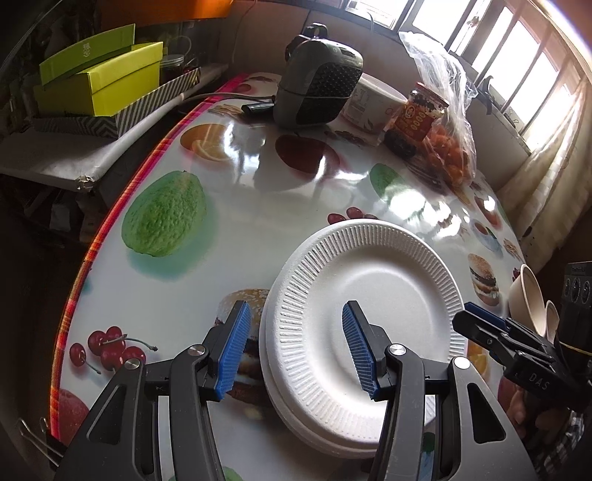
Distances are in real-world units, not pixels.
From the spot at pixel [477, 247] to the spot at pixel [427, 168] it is 17.3 cm.
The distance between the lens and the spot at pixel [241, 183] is 20.5 cm.
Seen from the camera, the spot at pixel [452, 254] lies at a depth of 24.5 cm.
